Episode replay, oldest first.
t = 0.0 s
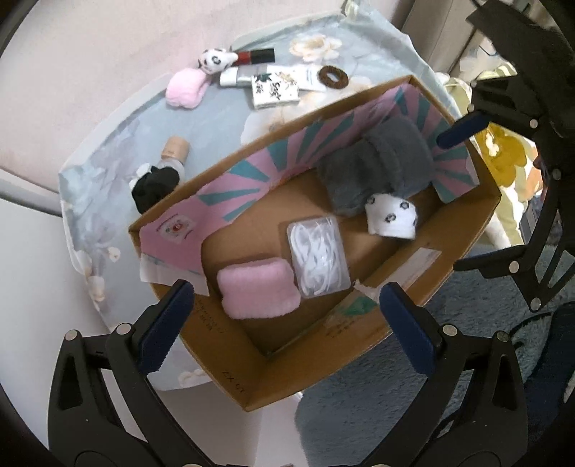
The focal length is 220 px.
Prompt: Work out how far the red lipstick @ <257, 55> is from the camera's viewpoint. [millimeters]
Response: 268 mm

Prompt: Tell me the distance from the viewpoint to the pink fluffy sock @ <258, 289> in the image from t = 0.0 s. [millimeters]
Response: 205 mm

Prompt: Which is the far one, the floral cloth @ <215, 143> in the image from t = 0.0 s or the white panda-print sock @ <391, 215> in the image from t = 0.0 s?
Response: the floral cloth

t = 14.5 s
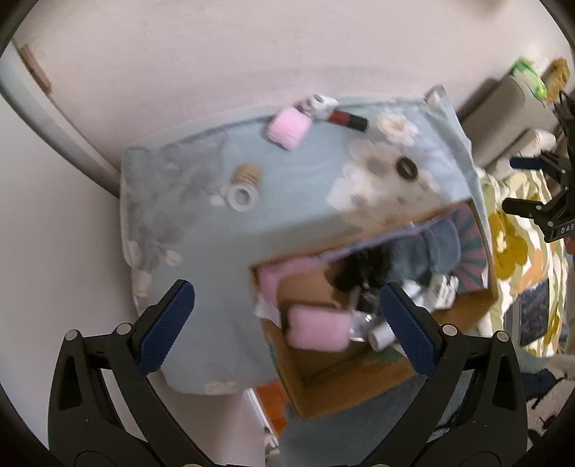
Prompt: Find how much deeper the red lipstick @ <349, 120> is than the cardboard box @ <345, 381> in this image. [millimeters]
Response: 102 mm

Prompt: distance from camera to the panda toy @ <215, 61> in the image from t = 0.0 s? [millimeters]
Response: 241 mm

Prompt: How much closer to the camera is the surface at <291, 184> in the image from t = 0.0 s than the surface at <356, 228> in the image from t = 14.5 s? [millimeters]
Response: 85 mm

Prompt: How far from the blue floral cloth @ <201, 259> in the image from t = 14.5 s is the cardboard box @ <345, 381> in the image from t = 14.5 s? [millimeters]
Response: 254 mm

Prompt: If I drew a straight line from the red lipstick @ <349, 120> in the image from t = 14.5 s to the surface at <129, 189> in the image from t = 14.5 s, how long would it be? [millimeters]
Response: 390 mm

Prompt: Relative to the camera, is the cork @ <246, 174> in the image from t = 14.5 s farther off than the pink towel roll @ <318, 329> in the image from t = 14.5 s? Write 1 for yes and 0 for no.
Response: 1

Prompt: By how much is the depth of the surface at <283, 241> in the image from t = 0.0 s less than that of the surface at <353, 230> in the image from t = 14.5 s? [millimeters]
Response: 95 mm

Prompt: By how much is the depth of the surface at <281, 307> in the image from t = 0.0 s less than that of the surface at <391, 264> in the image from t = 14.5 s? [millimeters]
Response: 65 mm

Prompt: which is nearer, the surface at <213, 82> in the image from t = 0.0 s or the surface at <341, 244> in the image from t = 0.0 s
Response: the surface at <341, 244> in the image from t = 0.0 s

